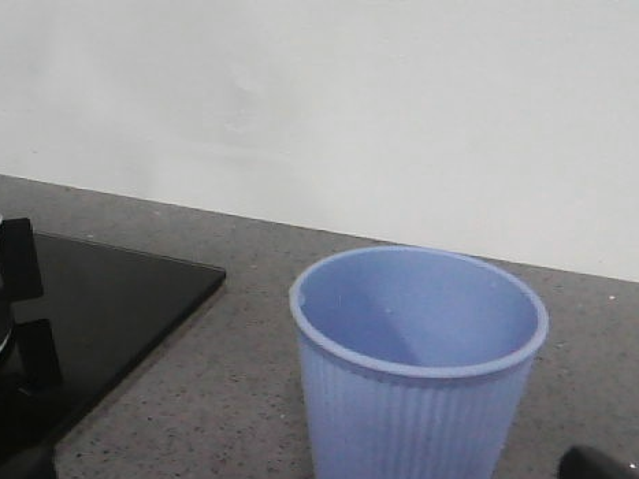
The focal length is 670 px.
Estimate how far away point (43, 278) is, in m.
0.435
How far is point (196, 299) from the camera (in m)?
0.417
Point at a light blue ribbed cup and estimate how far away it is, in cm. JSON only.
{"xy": [423, 338], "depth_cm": 24.7}
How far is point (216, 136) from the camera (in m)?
0.518
